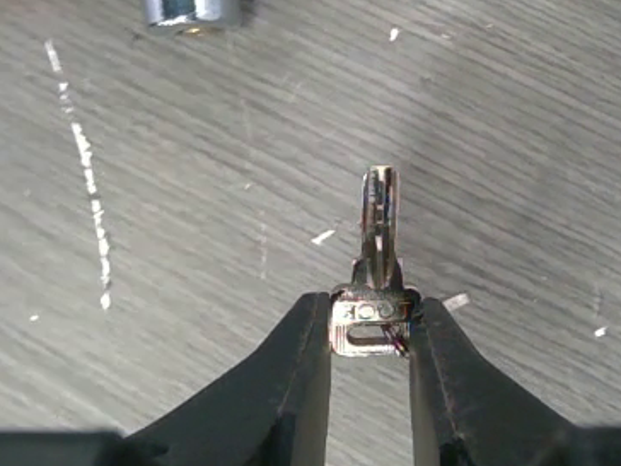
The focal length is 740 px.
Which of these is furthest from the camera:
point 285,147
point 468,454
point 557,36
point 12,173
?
point 12,173

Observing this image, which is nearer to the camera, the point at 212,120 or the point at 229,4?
the point at 229,4

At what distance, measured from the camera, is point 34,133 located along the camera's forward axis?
227 millimetres

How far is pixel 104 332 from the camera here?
0.761 ft

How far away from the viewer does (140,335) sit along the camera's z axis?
0.228m

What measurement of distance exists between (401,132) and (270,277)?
5.6cm

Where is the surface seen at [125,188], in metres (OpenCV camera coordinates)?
(-0.053, -0.013, 0.221)

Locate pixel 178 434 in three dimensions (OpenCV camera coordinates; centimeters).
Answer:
(-1.4, 2.2, 8.2)

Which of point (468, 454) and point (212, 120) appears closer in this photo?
point (468, 454)

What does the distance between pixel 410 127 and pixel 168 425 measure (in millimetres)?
126

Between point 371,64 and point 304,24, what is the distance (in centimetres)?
2.1

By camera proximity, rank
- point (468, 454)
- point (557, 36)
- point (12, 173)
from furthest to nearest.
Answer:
1. point (12, 173)
2. point (557, 36)
3. point (468, 454)

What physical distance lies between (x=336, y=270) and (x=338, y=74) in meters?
0.054

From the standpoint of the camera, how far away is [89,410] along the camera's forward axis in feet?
0.783

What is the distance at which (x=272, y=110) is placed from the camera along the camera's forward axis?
8.03 inches

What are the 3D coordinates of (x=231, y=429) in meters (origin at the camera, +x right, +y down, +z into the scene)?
(-0.008, 0.022, 0.083)

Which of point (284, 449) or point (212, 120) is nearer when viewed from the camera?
point (284, 449)

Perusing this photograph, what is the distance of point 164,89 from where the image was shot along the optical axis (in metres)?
0.212

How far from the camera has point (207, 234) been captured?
21.6cm

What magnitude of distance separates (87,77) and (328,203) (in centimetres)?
7.9

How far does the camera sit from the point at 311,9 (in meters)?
0.196

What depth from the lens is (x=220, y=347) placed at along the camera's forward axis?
0.221 m

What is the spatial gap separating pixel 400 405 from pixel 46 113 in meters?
0.133
